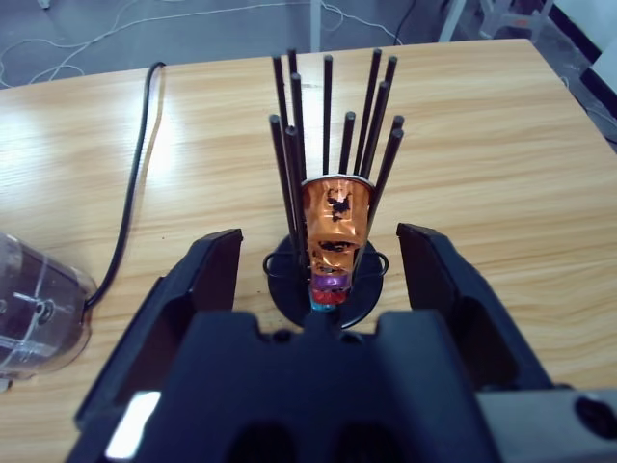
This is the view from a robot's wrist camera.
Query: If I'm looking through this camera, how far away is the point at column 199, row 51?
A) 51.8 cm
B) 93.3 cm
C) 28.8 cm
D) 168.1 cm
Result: D) 168.1 cm
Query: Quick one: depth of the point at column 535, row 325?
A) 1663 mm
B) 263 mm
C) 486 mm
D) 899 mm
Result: B) 263 mm
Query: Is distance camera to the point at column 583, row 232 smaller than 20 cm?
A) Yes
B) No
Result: B) No
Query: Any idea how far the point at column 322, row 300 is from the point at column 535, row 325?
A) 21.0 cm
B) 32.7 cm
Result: A) 21.0 cm
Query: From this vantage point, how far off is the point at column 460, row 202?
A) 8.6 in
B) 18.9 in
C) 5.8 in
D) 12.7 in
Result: D) 12.7 in
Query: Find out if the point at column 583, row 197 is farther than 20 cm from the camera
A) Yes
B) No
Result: A) Yes
